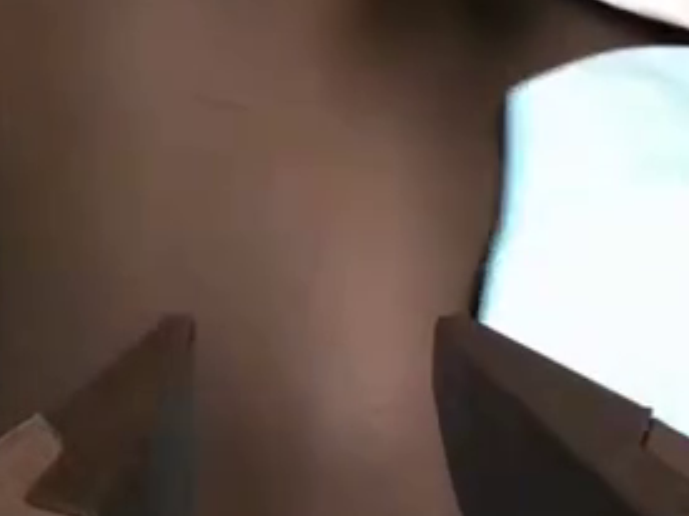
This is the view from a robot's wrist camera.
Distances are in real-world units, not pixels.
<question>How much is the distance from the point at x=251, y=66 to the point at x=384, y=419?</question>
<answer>Somewhere around 167 millimeters.</answer>
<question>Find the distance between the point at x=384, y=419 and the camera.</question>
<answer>It's roughly 345 millimeters from the lens.</answer>
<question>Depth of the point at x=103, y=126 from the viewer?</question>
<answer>It's 356 millimeters away.</answer>
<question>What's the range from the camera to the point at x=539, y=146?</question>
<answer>About 357 millimeters.</answer>
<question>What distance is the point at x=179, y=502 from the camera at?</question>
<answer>It's 90 millimeters away.</answer>
